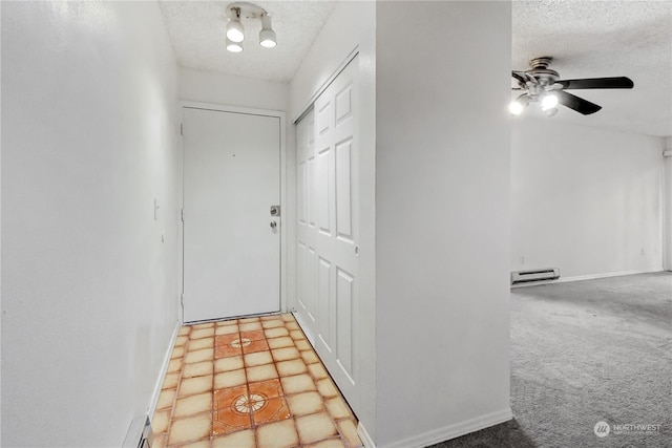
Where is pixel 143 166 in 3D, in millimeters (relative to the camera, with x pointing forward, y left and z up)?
(1631, 971, 291)

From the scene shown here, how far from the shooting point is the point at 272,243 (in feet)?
10.6

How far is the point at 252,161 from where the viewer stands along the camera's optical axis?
10.3 feet

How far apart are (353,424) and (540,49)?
311cm

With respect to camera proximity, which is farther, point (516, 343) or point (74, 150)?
point (516, 343)

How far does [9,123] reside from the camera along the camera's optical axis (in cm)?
64

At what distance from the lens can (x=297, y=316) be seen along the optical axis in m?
3.11

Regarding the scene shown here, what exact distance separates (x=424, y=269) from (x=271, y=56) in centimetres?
222

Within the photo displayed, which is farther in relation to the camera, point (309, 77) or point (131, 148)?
point (309, 77)

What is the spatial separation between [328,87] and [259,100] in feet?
4.20

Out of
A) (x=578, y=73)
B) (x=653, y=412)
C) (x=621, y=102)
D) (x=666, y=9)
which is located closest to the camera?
(x=653, y=412)

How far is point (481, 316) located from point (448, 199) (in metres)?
0.61

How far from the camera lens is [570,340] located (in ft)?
8.88

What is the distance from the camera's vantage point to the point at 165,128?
88.9 inches

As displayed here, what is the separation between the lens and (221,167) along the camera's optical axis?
10.0ft

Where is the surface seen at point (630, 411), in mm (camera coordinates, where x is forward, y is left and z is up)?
(1736, -1580, -1008)

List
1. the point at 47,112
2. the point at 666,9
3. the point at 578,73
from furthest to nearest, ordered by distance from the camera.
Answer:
1. the point at 578,73
2. the point at 666,9
3. the point at 47,112

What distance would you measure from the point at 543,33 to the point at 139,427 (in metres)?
3.48

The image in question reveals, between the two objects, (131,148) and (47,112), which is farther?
(131,148)

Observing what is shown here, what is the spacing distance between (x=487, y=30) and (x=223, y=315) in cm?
299

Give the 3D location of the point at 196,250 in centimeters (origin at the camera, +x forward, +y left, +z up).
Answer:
(301, 129, -24)

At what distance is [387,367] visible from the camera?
1.44 metres

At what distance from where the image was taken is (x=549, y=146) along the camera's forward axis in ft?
16.1
